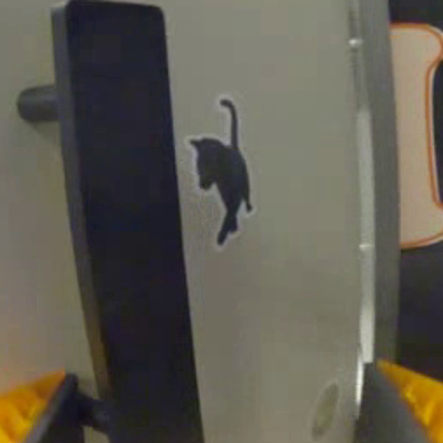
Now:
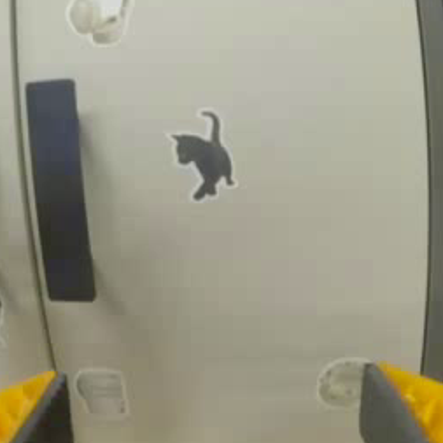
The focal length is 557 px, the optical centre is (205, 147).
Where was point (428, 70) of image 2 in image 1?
[361, 55]
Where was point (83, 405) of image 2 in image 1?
hidden
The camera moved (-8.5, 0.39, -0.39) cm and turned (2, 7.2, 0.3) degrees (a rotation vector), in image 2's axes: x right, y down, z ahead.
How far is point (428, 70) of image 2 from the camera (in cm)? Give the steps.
In image 1: (361, 55)
Lens distortion: too large to triangulate
Depth by eye ≈ 31.3 cm
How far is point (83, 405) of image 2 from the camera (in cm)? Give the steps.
In image 1: hidden, so can't triangulate
Depth by eye ≈ 35.6 cm
